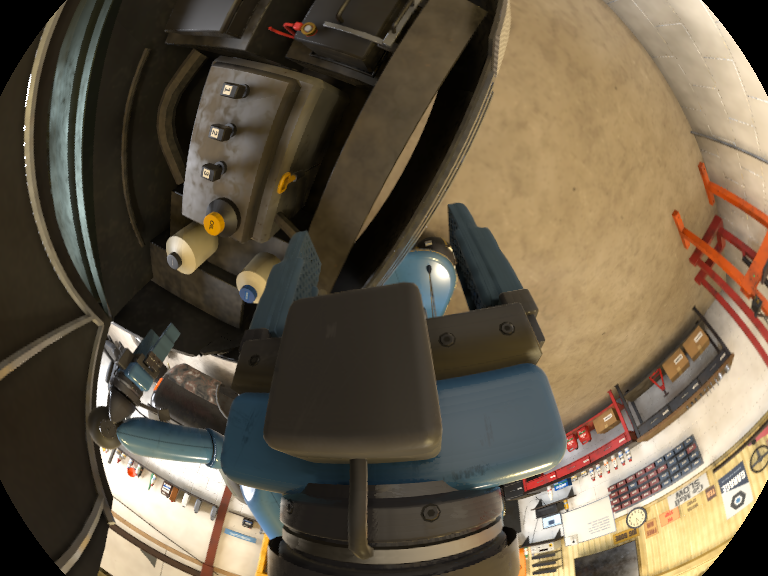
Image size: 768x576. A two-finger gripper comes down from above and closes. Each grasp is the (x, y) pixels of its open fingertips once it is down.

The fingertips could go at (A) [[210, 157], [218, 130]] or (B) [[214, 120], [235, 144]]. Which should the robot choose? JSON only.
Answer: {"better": "B", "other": "finger_hits_object"}

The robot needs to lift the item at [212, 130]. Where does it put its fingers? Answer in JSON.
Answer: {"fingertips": [[220, 145], [229, 117]]}

